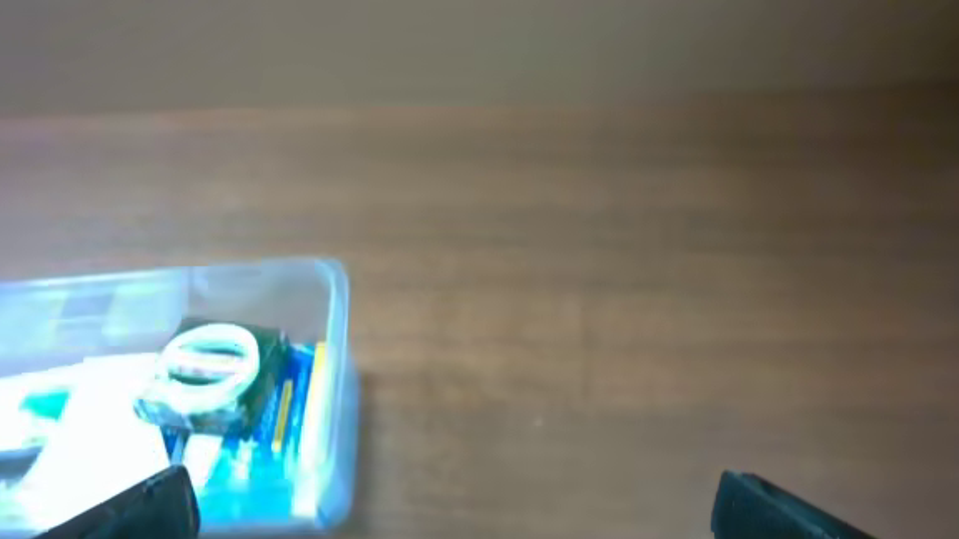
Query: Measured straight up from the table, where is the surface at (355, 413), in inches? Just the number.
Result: 0.0
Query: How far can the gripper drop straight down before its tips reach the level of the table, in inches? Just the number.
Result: 8.8
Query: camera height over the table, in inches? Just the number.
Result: 12.5
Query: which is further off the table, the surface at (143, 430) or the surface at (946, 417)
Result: surface at (143, 430)
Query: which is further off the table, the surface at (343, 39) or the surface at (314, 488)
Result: surface at (343, 39)
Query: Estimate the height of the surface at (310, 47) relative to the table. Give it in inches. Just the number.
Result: 2.8
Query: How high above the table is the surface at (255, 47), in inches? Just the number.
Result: 2.9
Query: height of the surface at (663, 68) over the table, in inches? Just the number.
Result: 1.6
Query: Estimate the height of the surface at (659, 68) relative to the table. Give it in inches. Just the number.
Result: 1.6
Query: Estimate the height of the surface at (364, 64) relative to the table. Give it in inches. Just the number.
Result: 2.0
